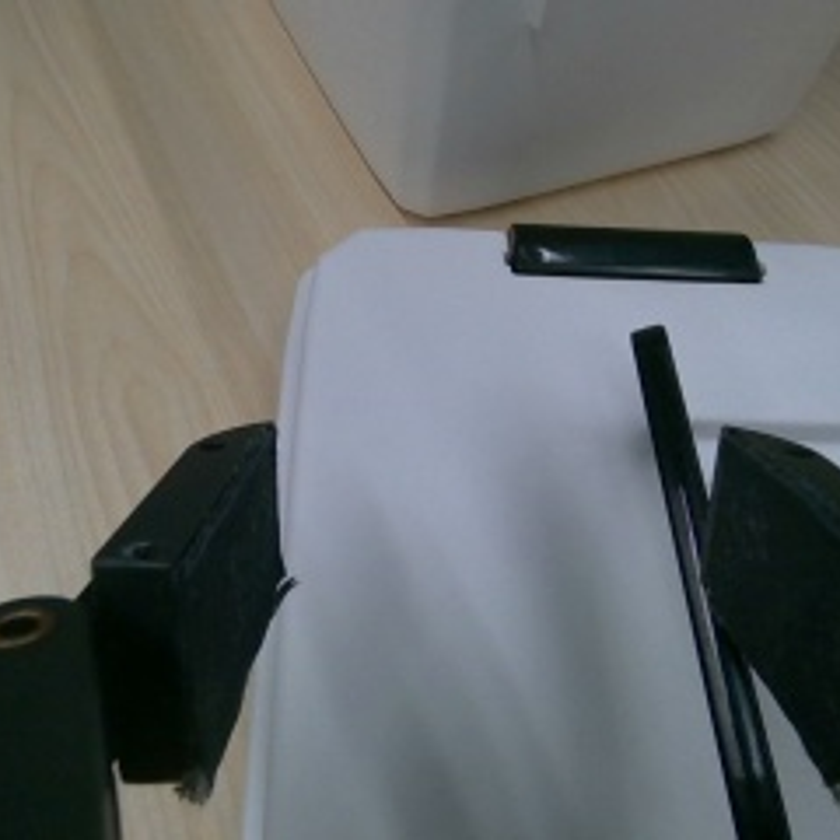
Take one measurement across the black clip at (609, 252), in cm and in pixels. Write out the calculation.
Real size ≈ 6.6 cm
Edges: (508, 248), (756, 259)
Size in the image = sqrt((756 - 508)^2 + (259 - 248)^2) = 248 px
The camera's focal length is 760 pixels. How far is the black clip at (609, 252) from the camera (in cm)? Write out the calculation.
Depth = focal length * real size / size in the image = 760 * 6.6 / 248 = 20.2 cm
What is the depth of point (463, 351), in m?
0.184
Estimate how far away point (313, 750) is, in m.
0.135
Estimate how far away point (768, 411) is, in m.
0.180
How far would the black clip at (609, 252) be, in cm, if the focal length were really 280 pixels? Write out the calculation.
Depth = focal length * real size / size in the image = 280 * 6.6 / 248 = 7.5 cm
